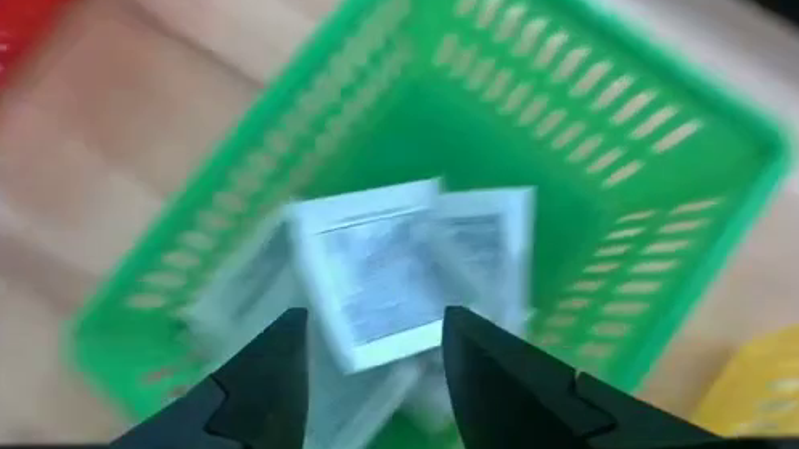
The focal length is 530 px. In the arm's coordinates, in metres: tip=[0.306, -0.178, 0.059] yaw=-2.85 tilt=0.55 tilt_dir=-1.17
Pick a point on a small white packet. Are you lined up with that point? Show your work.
Small white packet: at (370, 274)
Spot straight below the gripper: (384, 339)
Error right in the picture: about -0.004 m
Error up in the picture: about 0.019 m
Picture right, in the arm's axes = (cos(yaw), sin(yaw)) = (cos(-2.85), sin(-2.85)) = (-0.958, -0.287)
Picture up, in the arm's axes = (-sin(yaw), cos(yaw)) = (0.287, -0.958)
Move = error right * picture right + error up * picture up = -0.004 * (-0.958, -0.287) + 0.019 * (0.287, -0.958) = (0.009, -0.017) m
Goal = tip + move = (0.306, -0.178) + (0.009, -0.017) = (0.315, -0.195) m
Length of the move = sqrt(0.009^2 + (-0.017)^2) = 0.019 m
Lined up (within 0.02 m)? 0.019 < 0.02, so yes
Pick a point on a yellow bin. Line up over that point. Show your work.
Yellow bin: at (782, 393)
Spot straight below the gripper: (384, 339)
Error right in the picture: about 0.102 m
Error up in the picture: about -0.014 m
Picture right, in the arm's axes = (cos(yaw), sin(yaw)) = (cos(-2.85), sin(-2.85)) = (-0.958, -0.287)
Picture up, in the arm's axes = (-sin(yaw), cos(yaw)) = (0.287, -0.958)
Move = error right * picture right + error up * picture up = 0.102 * (-0.958, -0.287) + (-0.014) * (0.287, -0.958) = (-0.102, -0.016) m
Goal = tip + move = (0.306, -0.178) + (-0.102, -0.016) = (0.204, -0.194) m
Length of the move = sqrt((-0.102)^2 + (-0.016)^2) = 0.103 m
Lined up before the move (within 0.02 m)? 0.103 >= 0.02, so no
